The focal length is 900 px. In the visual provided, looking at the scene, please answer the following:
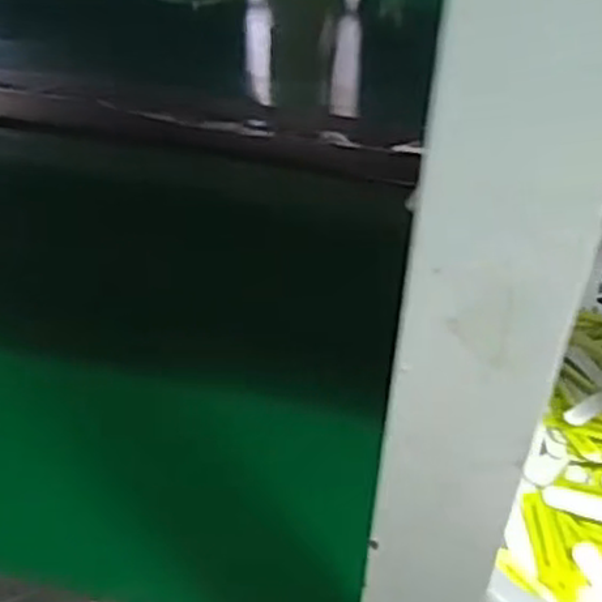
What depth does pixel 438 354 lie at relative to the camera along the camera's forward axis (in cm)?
22.8

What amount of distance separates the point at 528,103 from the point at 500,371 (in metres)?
0.073

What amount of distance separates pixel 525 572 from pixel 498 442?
7.09 inches

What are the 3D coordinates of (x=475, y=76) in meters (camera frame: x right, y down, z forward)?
(0.035, -0.045, 0.181)

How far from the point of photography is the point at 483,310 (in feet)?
0.709

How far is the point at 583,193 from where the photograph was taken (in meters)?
0.192

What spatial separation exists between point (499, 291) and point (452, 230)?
2.0 cm

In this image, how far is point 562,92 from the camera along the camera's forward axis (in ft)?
0.585

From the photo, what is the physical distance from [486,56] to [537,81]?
0.011 metres

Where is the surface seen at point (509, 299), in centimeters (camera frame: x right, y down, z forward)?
(5.0, 0.0, 21.3)

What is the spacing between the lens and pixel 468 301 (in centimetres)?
21.6

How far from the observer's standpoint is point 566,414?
461mm

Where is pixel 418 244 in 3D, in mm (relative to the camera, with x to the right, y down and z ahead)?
(28, -13, 211)

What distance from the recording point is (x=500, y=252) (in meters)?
0.207

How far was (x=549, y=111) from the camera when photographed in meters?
0.182

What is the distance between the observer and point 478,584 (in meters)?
0.289
